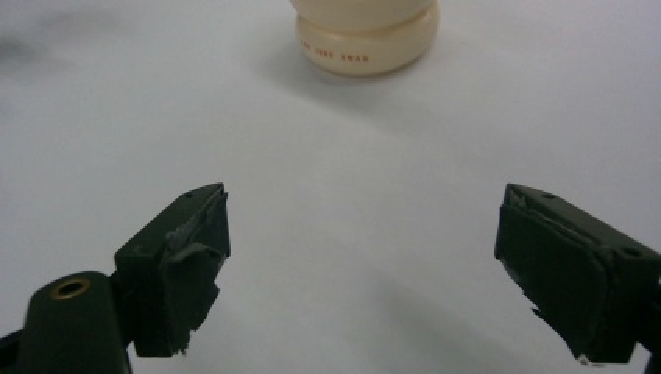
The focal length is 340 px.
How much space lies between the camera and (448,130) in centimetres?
19.7

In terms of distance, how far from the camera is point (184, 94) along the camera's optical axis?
0.832 feet

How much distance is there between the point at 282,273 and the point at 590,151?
16.9cm

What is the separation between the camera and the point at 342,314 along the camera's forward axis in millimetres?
147

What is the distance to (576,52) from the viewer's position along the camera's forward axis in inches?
8.63

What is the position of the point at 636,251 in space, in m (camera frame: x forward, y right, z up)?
(0.063, 0.057, -0.012)

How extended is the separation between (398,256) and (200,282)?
0.332 feet

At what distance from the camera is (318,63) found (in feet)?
0.766

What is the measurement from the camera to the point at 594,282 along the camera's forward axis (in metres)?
0.064

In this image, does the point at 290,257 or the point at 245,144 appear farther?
the point at 245,144

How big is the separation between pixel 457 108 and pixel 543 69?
2.55 inches

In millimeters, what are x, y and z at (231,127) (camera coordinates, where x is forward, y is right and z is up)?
(224, -65, 40)

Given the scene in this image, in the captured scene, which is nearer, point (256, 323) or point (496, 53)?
point (256, 323)

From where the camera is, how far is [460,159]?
0.184 metres

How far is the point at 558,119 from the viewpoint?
19.0 cm

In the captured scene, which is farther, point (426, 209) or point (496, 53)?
point (496, 53)

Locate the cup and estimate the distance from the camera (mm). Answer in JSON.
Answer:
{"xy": [367, 41], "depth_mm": 206}

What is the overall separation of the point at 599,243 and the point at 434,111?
0.502ft
